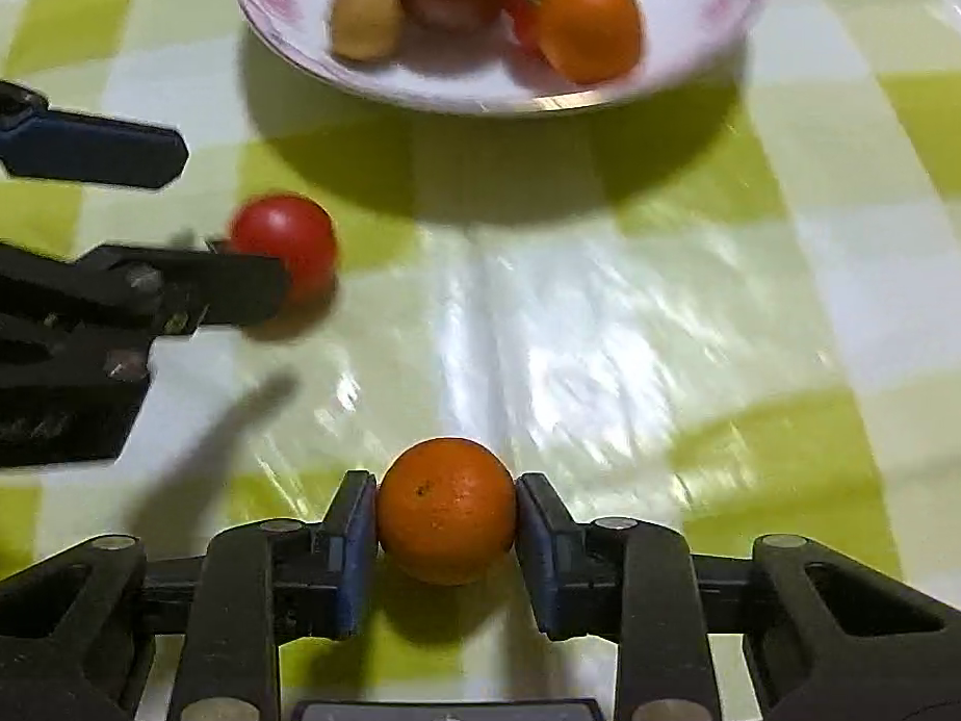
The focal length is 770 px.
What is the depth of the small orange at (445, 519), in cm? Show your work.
Real size ≈ 2.6 cm
Edge pixels: (445, 438), (445, 585)
Size in pixels = 585 - 438 = 147 px
Depth = focal length * real size / size in pixels = 770 * 2.6 / 147 = 13.6 cm
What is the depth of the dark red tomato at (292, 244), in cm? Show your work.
Real size ≈ 3.0 cm
Edge pixels: (251, 202), (331, 284)
Size in pixels = sqrt((331 - 251)^2 + (284 - 202)^2) = 115 px
Depth = focal length * real size / size in pixels = 770 * 3.0 / 115 = 20.1 cm
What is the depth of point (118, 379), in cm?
10.8
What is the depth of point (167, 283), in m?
0.141
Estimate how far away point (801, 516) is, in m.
0.165
